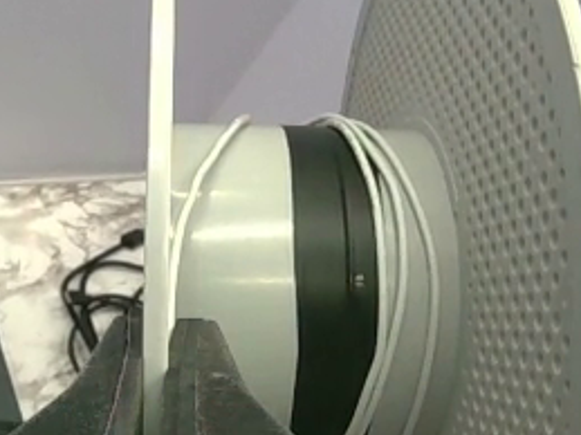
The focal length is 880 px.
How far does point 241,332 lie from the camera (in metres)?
0.172

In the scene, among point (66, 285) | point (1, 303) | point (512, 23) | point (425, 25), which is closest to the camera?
point (512, 23)

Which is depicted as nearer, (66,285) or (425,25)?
(425,25)

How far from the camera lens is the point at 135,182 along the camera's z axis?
106.8 centimetres

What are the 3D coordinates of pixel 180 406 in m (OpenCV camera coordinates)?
(-0.013, 0.022, 0.101)

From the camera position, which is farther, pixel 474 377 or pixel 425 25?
pixel 425 25

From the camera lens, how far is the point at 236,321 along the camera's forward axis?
0.172 meters

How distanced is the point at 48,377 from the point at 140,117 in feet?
1.121

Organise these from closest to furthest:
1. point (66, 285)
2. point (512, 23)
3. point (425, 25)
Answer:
1. point (512, 23)
2. point (425, 25)
3. point (66, 285)

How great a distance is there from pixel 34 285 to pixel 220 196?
723 mm

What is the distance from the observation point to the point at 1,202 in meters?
0.906

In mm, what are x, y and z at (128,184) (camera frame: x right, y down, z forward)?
(-197, -39, 1056)

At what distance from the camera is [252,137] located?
19.0 cm

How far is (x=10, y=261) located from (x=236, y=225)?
2.421 ft

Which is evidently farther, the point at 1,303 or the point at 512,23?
the point at 1,303

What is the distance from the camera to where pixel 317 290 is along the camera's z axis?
174 millimetres

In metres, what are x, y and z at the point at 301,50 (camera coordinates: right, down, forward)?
(0.010, -0.189, 1.004)

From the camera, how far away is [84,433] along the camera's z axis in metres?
0.092

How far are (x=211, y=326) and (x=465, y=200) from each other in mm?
60

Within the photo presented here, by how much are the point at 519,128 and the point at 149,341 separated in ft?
0.246

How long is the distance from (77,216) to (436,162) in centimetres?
82.4

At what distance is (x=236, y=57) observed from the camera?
1018 mm

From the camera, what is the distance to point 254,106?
105.5cm
